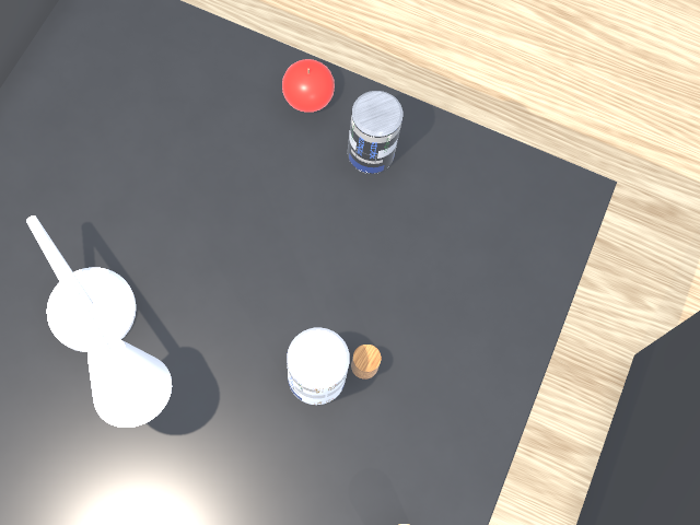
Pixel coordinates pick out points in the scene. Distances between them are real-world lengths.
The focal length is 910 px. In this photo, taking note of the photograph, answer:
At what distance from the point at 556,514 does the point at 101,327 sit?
1.012 metres

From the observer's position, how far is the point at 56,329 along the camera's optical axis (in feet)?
3.809

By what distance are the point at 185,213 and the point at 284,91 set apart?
8.58 inches

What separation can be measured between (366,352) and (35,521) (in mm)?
449

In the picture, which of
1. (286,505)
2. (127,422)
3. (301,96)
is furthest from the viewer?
(301,96)

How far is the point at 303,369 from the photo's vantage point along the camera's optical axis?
1.068 meters

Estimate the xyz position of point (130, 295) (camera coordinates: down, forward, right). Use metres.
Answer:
(0.043, 1.183, -0.284)

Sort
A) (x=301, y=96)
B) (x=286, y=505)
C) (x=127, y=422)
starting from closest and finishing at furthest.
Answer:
(x=127, y=422), (x=286, y=505), (x=301, y=96)

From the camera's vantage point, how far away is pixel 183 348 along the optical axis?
1180 mm

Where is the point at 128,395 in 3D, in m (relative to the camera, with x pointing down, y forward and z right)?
(0.138, 0.951, -0.231)

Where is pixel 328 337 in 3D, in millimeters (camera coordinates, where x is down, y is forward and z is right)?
(89, 1082, -25)

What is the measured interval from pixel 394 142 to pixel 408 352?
0.909 ft

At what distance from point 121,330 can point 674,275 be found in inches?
49.06

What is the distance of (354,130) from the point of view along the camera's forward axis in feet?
3.885

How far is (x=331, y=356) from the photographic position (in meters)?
1.075

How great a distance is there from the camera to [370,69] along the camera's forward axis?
2063 mm

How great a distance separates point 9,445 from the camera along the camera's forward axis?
1128 mm

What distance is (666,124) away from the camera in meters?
2.056

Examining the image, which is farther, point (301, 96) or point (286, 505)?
point (301, 96)

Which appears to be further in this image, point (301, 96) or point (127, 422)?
point (301, 96)

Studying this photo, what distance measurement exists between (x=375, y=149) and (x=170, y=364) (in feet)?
1.267

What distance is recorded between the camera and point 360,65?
2065 mm
